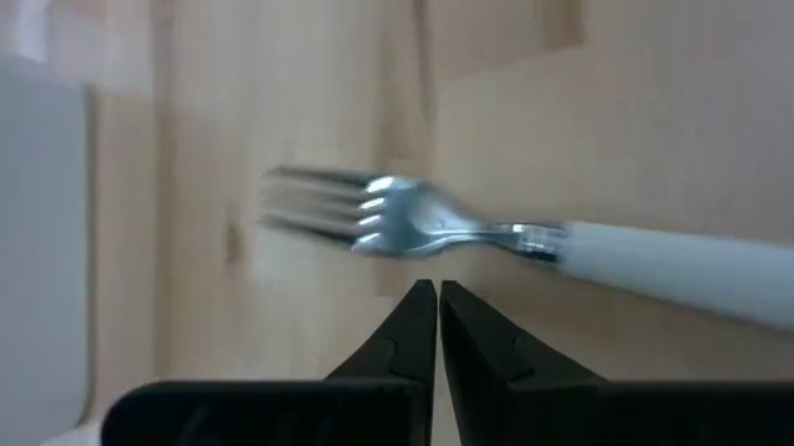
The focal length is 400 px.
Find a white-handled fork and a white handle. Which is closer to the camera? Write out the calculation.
White-handled fork: at (385, 214), depth ≈ 12.3 cm
White handle: at (726, 276), depth ≈ 8.4 cm
Comparison: 8.4 < 12.3
Answer: white handle
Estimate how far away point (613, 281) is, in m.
0.094
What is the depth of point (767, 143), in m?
0.086
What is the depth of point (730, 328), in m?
0.086
